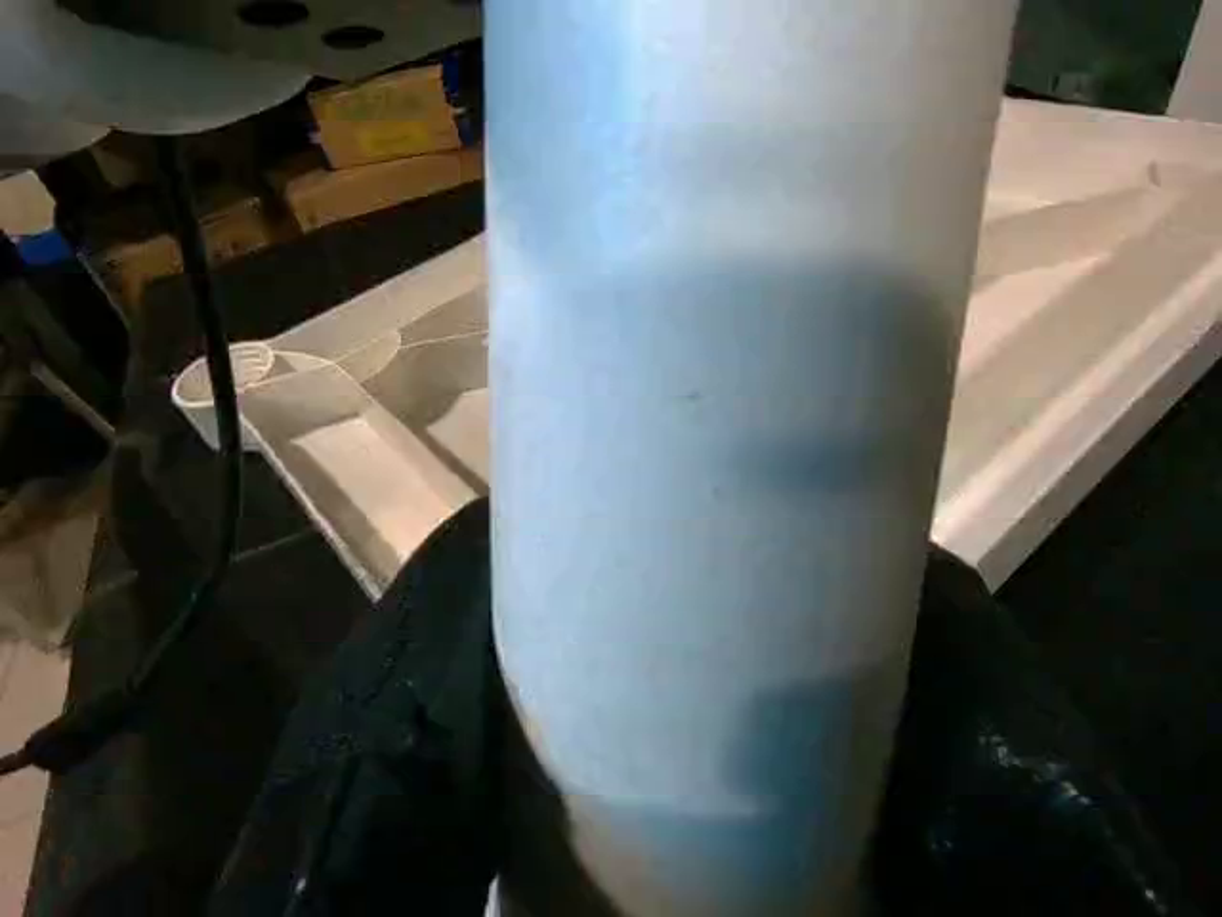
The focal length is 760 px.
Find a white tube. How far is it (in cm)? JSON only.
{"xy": [736, 186], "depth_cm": 5.4}
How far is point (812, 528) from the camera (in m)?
0.061
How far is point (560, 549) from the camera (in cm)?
6.6
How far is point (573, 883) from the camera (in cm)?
7.5
